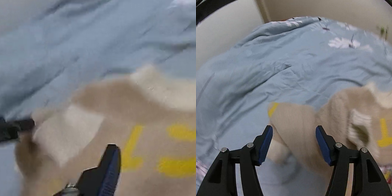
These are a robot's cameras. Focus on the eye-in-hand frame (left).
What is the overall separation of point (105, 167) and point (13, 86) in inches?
18.56

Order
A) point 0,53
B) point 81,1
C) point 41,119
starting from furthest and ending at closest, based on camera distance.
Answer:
point 81,1, point 0,53, point 41,119

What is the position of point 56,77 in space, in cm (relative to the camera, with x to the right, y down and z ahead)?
(-9.4, -4.5, 50.1)

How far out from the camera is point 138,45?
1.069ft

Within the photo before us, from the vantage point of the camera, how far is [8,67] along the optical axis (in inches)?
20.79

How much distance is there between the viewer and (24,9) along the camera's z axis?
1.24 meters

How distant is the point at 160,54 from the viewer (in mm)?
294

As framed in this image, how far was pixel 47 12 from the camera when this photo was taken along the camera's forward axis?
75.3cm

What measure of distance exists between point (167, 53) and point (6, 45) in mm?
466

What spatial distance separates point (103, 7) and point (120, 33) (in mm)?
307

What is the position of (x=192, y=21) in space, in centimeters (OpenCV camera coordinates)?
(12.4, -10.4, 27.2)

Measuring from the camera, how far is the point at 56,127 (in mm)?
261

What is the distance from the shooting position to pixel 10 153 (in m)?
0.45

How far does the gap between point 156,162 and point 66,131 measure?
0.11 m

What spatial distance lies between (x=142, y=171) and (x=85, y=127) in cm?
9.0

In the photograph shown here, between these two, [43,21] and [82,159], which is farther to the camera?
[43,21]

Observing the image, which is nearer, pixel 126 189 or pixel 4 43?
pixel 126 189

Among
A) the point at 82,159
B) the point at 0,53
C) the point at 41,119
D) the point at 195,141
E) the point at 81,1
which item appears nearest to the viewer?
the point at 195,141

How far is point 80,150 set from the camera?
0.24m

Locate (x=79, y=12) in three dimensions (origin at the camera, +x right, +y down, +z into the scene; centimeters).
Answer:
(-6.9, -26.9, 68.8)

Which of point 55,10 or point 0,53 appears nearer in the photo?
point 0,53

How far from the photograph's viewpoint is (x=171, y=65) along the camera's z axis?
0.28 meters

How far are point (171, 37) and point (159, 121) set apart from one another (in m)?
0.13
